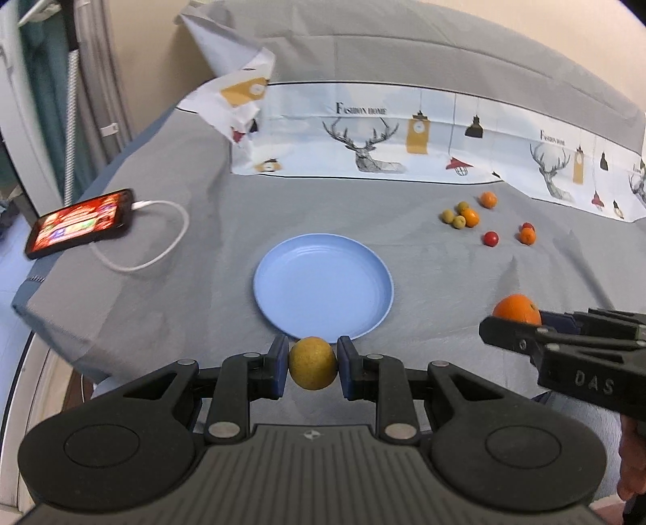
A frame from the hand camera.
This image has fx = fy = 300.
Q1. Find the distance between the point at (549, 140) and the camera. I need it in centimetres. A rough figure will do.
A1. Around 63cm

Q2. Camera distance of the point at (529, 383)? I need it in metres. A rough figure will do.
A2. Around 0.32m

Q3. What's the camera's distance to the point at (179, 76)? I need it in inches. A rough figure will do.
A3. Around 29in

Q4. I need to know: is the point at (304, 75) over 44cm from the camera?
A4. Yes

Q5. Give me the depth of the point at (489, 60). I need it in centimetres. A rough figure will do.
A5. Around 53cm

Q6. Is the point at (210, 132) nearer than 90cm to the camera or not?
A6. Yes

